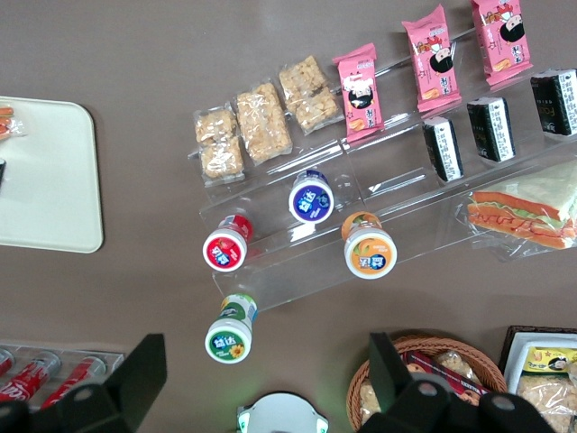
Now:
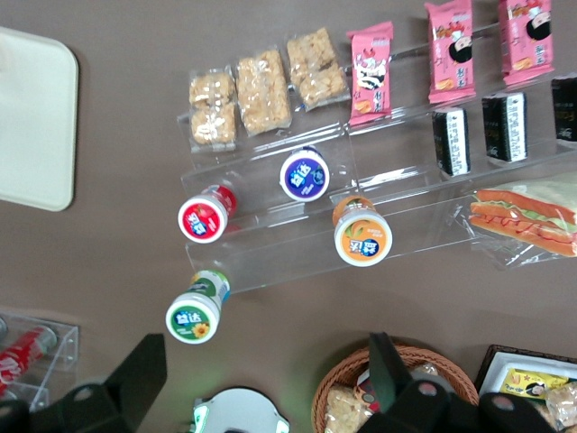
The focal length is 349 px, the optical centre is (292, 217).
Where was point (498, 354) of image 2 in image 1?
[517, 334]
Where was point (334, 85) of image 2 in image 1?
[327, 109]
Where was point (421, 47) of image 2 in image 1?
[404, 60]
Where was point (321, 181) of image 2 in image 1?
[326, 204]
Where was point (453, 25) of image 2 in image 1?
[430, 39]
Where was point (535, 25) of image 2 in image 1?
[508, 28]
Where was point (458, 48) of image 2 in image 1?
[439, 59]
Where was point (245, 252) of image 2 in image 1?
[266, 268]
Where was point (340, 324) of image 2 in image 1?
[363, 323]
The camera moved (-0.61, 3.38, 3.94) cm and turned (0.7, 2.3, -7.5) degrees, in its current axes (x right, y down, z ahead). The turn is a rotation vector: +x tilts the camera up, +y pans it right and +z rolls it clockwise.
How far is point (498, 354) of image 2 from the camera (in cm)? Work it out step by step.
In image 1: (517, 334)
Lens distortion: small
Corrected for the turn = (517, 334) rotated by (-0.7, -2.3, 7.5) degrees = (482, 363)
Parallax in x = 482 − 498 = -16 px
Pixels from centre = 482 − 292 = 190 px
Depth = (focal length × move right − pixels from centre × move ahead) / parallax = (349 × (-0.61) − 190 × 3.94) / (-16) = (-212.89 − 748.6) / (-16) = -961.49 / (-16) = 60.1 cm
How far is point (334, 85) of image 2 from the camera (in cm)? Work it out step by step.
In image 1: (327, 109)
Lens distortion: small
Corrected for the turn = (327, 109) rotated by (-0.7, -2.3, 7.5) degrees = (326, 119)
Parallax in y = 119 − 85 = 34 px
Pixels from centre = 119 − 217 = -98 px
Depth = (focal length × move down − pixels from centre × move ahead) / parallax = (349 × 3.38 − (-98) × 3.94) / 34 = (1179.62 − (-386.12)) / 34 = 1565.74 / 34 = 46.1 cm
